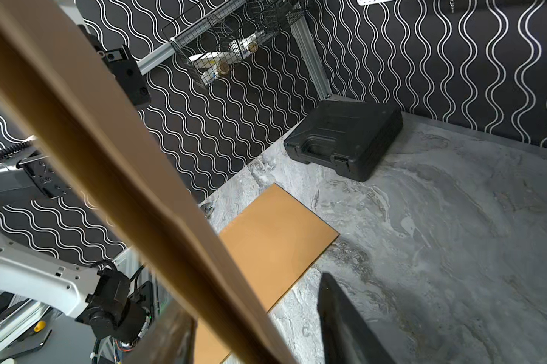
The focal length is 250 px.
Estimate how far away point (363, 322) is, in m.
0.070
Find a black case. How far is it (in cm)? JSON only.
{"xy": [344, 139], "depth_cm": 57.8}
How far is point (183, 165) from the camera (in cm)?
80.0
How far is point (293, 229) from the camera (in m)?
0.545
